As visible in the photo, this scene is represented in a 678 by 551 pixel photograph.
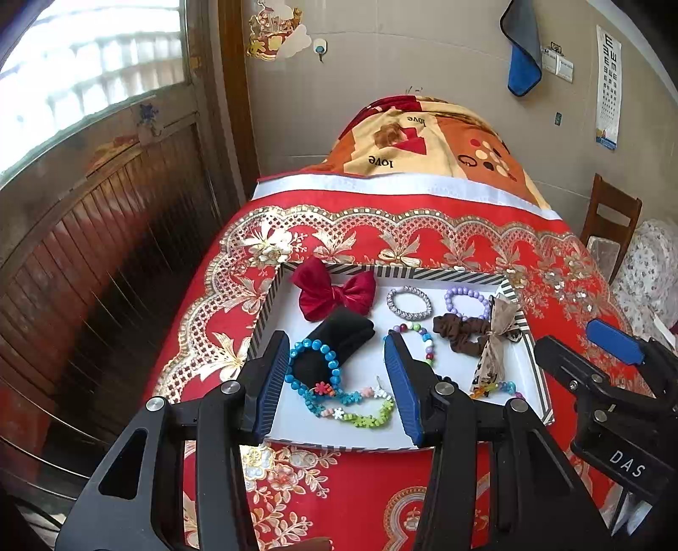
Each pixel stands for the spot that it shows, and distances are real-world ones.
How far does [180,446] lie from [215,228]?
2.230 feet

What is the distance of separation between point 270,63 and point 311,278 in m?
0.665

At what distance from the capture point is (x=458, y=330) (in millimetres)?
276

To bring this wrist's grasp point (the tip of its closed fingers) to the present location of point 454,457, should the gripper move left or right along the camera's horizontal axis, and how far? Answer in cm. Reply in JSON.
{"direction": "right", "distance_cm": 3.0}

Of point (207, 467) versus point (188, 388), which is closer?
point (207, 467)

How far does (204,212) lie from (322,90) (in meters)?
0.469

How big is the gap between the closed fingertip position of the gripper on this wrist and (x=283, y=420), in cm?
15.9

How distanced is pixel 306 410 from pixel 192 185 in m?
0.542

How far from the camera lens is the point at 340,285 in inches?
13.94

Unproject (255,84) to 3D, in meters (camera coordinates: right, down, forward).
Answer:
(-0.237, -0.568, 0.591)

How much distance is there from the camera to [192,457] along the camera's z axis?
0.639 ft

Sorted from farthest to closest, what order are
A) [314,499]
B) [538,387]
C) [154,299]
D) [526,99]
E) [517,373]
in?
[526,99] > [154,299] > [517,373] > [538,387] > [314,499]

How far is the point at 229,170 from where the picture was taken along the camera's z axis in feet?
2.222

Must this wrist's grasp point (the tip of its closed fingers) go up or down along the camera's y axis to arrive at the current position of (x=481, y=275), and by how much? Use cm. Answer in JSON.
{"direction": "up", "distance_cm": 3.8}

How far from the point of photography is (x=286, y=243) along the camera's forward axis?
42.9 cm

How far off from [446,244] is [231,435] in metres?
0.431

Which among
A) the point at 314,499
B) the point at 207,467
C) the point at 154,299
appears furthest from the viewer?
the point at 154,299

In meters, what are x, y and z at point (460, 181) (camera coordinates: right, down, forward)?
(0.249, -0.193, 0.455)

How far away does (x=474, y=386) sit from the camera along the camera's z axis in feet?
0.801

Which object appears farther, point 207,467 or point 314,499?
point 314,499

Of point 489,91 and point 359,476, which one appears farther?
point 489,91

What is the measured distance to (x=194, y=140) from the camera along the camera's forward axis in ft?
1.591

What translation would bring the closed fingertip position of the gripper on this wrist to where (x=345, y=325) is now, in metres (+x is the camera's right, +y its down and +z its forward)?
(0.011, 0.017, 0.154)

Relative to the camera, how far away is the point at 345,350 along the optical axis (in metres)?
0.277

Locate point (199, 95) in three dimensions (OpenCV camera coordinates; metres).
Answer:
(-0.323, -0.432, 0.446)

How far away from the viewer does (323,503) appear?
0.174 meters

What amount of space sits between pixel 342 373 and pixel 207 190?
0.565m
